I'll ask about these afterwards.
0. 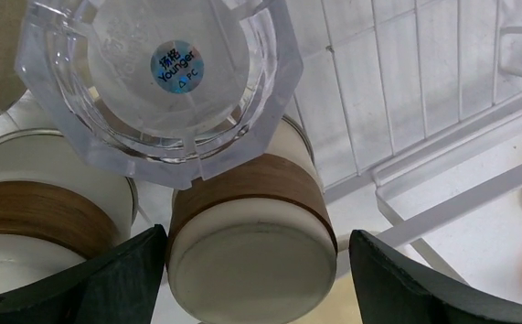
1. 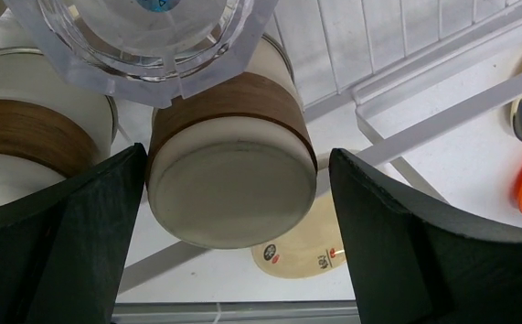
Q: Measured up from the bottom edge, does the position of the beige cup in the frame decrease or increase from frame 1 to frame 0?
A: decrease
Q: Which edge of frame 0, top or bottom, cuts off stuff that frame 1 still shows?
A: bottom
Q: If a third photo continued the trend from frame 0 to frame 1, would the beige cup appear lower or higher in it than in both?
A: higher
